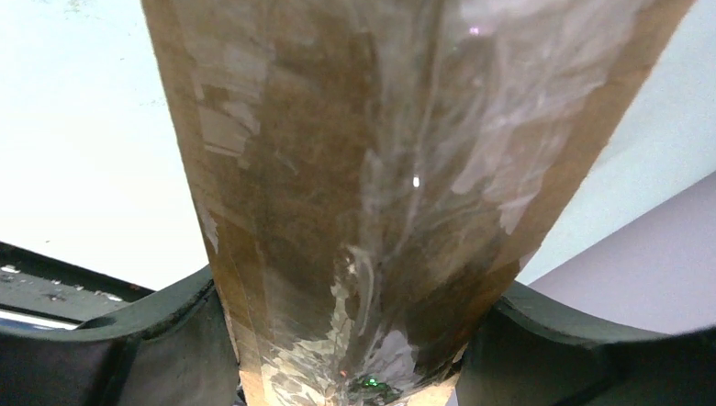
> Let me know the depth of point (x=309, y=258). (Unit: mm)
69 mm
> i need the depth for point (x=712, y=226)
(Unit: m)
0.655 m
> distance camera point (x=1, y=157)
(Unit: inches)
8.6 in
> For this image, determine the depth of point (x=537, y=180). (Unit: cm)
6.3 cm
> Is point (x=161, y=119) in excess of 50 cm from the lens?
no
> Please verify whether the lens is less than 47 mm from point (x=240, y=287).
no
